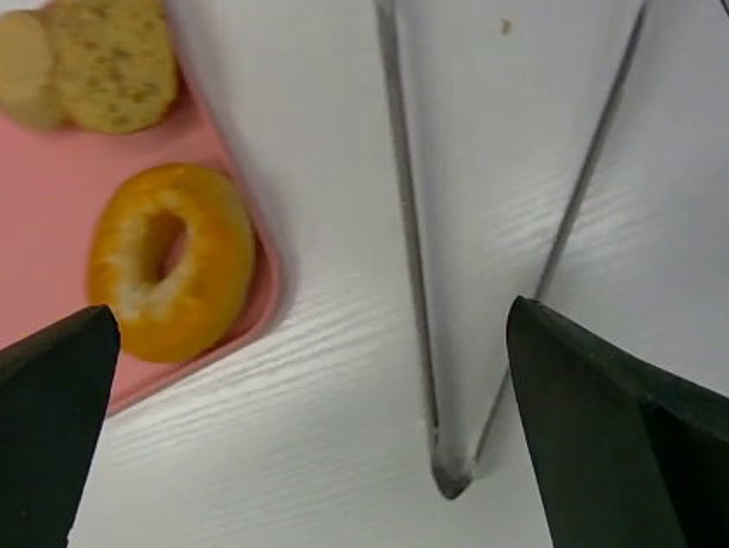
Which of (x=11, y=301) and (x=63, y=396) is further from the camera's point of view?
(x=11, y=301)

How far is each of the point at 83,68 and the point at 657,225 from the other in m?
0.276

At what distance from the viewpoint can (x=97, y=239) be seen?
1.066 feet

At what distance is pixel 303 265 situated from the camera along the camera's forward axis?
1.101 feet

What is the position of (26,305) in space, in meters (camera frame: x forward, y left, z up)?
(0.374, 0.189, -0.017)

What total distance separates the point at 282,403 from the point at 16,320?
163mm

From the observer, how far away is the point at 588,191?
0.304 meters

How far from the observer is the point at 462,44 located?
31.7 centimetres

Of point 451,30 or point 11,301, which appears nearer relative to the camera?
point 451,30

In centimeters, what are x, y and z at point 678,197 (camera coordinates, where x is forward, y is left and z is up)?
(29.6, -13.4, 3.3)

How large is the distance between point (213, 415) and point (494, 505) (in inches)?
5.60

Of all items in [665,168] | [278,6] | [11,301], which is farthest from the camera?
[11,301]

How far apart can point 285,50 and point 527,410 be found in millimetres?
253

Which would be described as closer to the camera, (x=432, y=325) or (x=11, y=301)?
(x=432, y=325)

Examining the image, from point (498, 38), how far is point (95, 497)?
0.311m

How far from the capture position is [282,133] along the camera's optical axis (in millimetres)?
339

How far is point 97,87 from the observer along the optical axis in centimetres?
32.0

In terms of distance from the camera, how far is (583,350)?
0.114 m

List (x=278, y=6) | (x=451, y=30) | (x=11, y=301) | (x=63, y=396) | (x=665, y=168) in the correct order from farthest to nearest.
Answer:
(x=11, y=301) → (x=278, y=6) → (x=451, y=30) → (x=665, y=168) → (x=63, y=396)

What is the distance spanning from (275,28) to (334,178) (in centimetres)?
8.5

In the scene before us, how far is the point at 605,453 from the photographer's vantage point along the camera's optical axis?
10.1 centimetres

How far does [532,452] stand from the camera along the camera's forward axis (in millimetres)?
139

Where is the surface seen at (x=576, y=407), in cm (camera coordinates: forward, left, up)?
(11.2, -3.4, -2.1)
